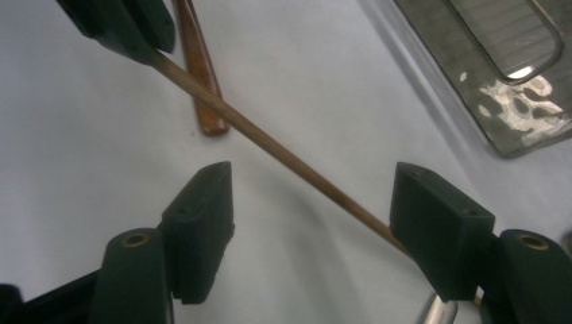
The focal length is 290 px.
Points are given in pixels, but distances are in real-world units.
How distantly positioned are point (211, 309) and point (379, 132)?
126 millimetres

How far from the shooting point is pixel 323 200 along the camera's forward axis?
0.502 feet

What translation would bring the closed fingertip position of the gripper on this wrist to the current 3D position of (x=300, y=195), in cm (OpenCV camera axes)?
(-0.1, 1.1, 4.0)

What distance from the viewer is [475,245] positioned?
0.226 feet

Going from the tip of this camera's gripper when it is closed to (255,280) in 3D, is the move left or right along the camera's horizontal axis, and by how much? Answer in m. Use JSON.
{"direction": "left", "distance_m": 0.023}

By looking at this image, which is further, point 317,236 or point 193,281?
point 317,236

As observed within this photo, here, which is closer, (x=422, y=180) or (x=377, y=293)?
(x=422, y=180)

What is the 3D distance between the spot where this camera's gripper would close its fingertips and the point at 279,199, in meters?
0.042

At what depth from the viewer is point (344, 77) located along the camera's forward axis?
0.581 feet

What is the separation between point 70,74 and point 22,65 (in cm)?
2.6

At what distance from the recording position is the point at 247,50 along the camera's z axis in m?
0.176

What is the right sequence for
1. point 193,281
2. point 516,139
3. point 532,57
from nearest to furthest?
point 193,281
point 516,139
point 532,57

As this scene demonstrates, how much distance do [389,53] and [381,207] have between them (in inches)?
3.90

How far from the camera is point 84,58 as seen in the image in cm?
16.4

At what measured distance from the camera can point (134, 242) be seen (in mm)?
64

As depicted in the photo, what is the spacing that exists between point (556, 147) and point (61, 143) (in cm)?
28.0

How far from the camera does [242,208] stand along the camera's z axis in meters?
0.148

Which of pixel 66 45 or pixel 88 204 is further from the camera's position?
pixel 66 45

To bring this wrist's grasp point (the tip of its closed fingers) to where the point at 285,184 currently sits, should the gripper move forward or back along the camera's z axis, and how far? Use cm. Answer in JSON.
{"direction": "forward", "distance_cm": 4.1}

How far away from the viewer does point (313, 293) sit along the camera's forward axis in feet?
0.456

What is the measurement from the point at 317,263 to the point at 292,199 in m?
0.034

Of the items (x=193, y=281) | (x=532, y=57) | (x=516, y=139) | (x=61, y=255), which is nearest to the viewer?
(x=193, y=281)

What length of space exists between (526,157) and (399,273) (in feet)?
0.352

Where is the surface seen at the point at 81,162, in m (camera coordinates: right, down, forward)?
(-0.103, 0.000, 0.146)

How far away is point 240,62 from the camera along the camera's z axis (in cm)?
17.3

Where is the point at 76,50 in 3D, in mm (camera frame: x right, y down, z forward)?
(-118, -63, 165)

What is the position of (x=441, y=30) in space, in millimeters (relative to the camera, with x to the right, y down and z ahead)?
(91, -77, 170)
